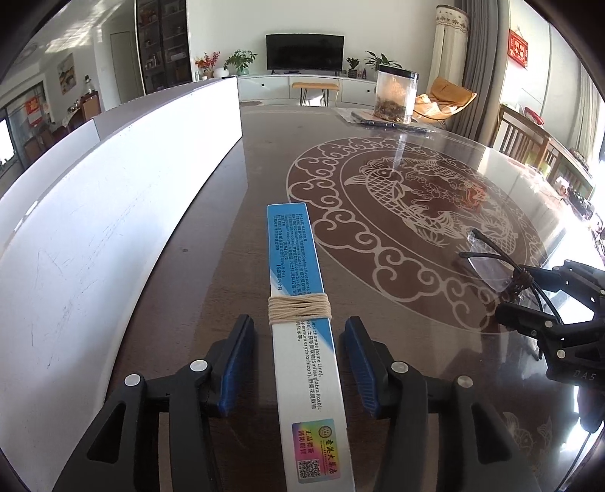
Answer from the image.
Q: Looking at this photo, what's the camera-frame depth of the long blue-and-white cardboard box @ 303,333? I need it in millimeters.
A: ~88mm.
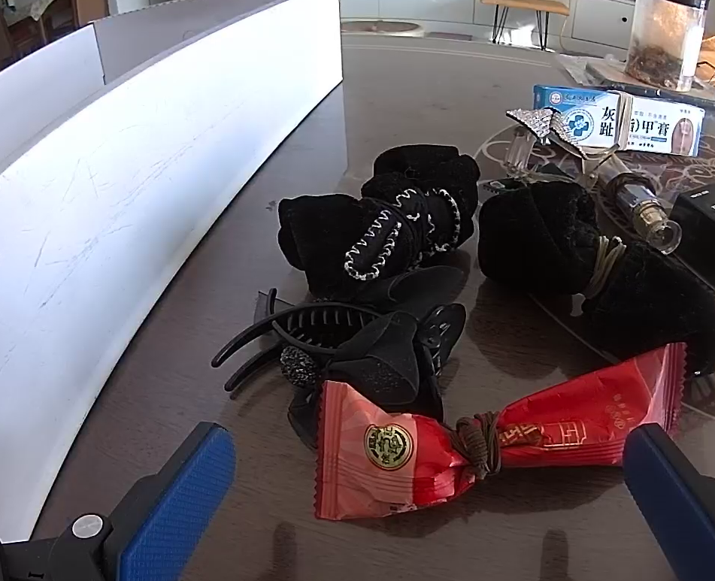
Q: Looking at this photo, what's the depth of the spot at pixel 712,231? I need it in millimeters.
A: ~175mm.
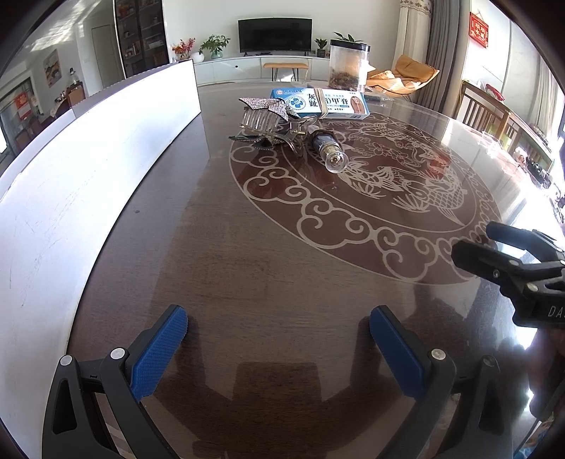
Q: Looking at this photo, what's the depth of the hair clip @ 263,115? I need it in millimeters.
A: ~162mm.
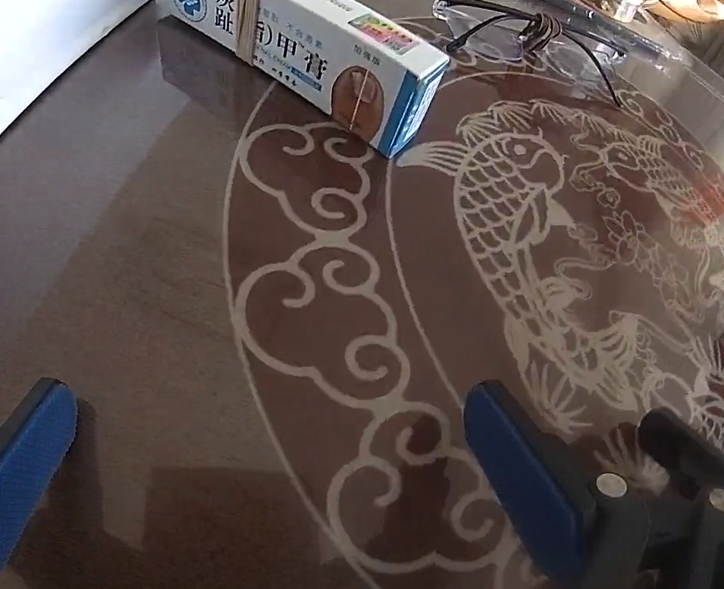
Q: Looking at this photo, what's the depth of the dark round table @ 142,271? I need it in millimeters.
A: ~126mm.
